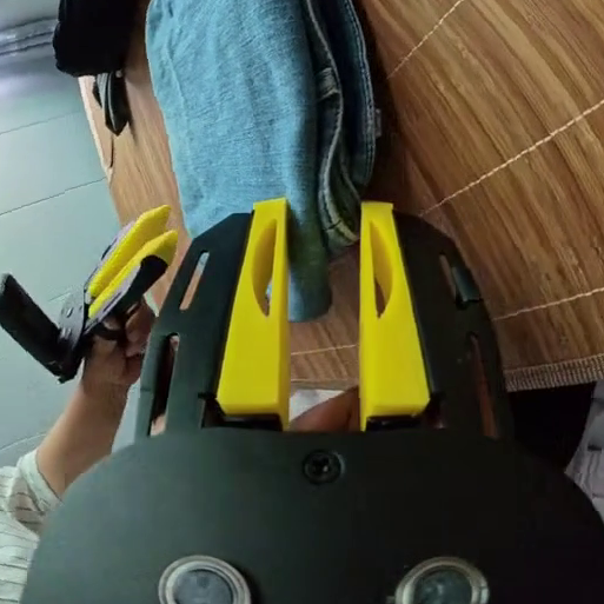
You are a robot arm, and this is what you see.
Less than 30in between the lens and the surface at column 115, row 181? no
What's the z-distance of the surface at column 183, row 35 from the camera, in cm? The camera is 21.3cm from the surface at column 183, row 35.
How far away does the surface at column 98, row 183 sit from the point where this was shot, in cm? Maybe 183.4cm.
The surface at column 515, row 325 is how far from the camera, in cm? Maybe 16.1cm.
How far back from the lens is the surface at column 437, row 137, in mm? The surface at column 437, row 137 sits about 144mm away.
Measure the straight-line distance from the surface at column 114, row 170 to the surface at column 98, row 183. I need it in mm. Straight line: 1038mm.
